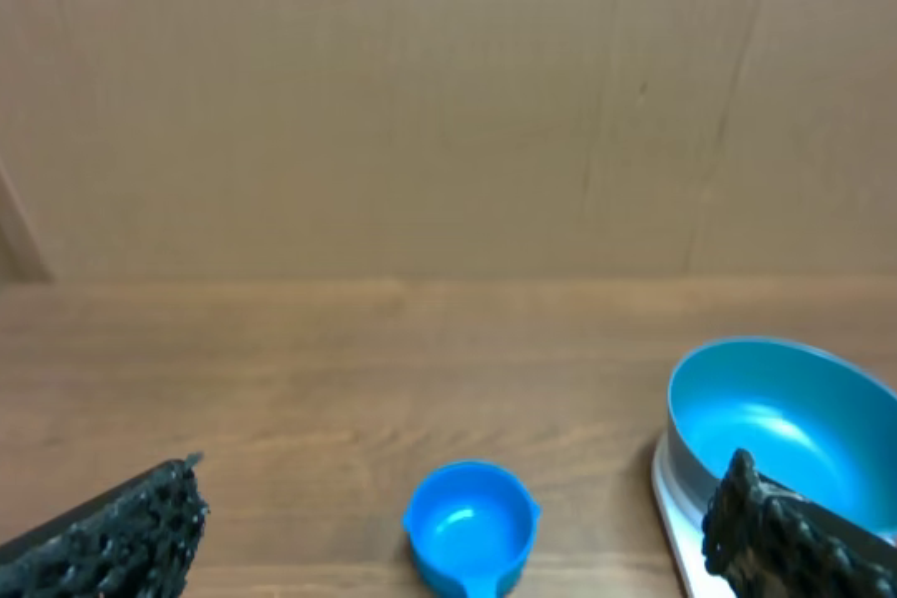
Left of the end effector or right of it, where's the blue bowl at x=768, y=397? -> right
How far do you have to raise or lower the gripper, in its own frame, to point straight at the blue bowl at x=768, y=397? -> down 19.2 centimeters
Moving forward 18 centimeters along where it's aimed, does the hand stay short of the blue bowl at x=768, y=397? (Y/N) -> Y
